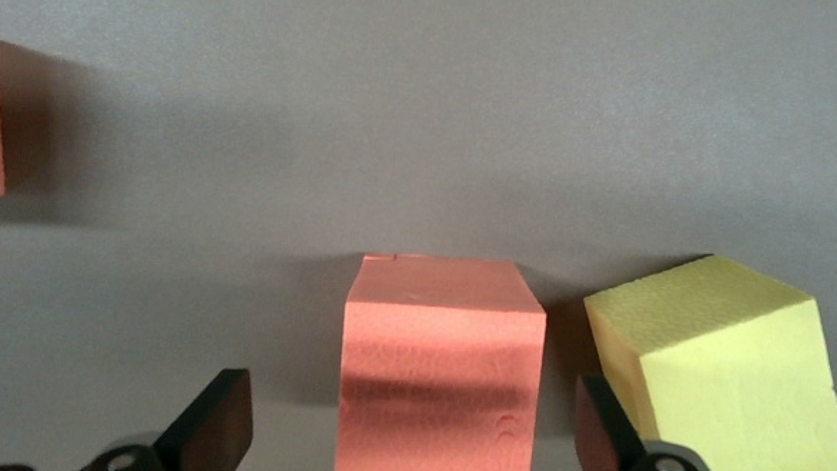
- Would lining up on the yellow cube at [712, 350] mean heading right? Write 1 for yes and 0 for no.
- 1
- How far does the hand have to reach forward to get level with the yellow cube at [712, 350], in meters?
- 0.006 meters or so.
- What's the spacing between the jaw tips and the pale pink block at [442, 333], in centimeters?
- 2.4 centimeters.
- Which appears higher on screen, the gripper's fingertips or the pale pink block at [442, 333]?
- The pale pink block at [442, 333] is higher in the photo.
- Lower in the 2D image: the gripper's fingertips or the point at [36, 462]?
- In the 2D image, the point at [36, 462] appears lower than the gripper's fingertips.
